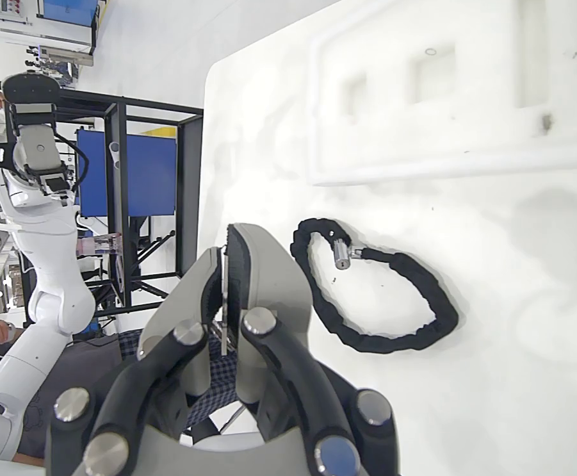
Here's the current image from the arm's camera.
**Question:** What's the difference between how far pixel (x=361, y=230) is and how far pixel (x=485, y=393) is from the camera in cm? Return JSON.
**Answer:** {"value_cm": 10.4}

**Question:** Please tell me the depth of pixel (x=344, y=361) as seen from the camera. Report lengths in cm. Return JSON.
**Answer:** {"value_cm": 47.0}

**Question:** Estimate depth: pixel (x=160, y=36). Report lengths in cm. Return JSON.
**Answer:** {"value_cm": 255.9}

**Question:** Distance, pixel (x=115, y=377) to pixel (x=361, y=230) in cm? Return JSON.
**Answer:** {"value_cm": 39.4}

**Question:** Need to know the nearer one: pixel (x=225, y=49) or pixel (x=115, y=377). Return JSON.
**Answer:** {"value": "pixel (x=115, y=377)"}

